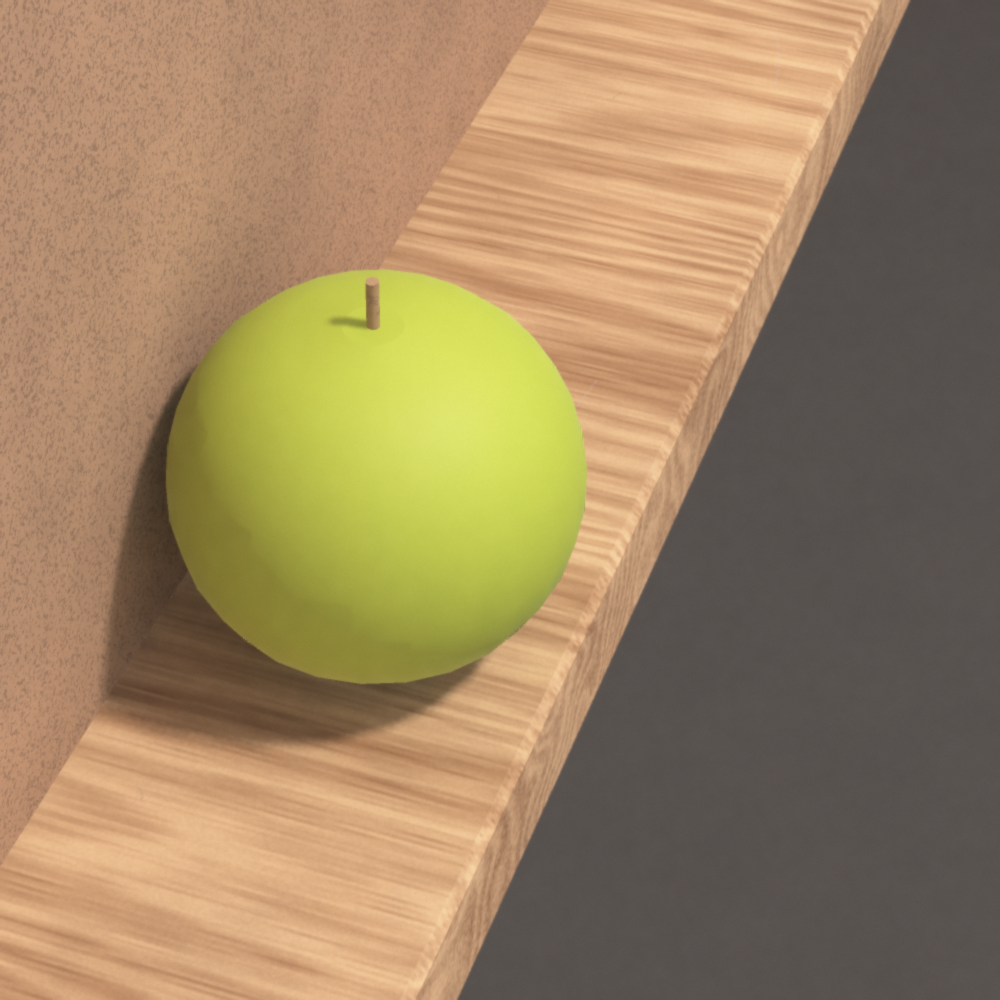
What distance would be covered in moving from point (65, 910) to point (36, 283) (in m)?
0.116

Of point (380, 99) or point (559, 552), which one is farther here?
point (380, 99)

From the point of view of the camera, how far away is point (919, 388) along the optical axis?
1715 mm

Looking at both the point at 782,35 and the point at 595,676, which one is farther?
the point at 782,35

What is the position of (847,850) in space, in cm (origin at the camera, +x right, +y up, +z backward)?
(17.6, -17.8, -144.5)

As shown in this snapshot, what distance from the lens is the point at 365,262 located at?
2.099 ft

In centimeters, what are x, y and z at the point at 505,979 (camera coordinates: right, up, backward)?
(0.3, -23.3, -138.2)

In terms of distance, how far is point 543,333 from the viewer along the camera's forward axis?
2.080 feet

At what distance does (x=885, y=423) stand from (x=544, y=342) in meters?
1.082

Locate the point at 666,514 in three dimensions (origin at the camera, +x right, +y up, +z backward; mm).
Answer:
(36, -3, -620)

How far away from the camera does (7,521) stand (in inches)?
19.09

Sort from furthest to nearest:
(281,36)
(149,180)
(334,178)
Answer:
(334,178), (281,36), (149,180)

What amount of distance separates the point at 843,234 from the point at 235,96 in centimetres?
132.0

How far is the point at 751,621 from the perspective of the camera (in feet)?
5.139

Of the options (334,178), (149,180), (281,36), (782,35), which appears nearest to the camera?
(149,180)

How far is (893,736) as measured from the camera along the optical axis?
4.934ft

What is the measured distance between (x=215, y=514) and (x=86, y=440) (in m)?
0.027

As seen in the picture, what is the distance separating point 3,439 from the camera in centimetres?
47.5

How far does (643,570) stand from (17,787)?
155 mm

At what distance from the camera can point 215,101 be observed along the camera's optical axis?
1.740ft

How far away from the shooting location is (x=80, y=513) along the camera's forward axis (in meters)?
0.515

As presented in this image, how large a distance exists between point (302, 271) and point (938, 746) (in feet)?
3.136

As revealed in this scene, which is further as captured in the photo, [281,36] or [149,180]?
[281,36]
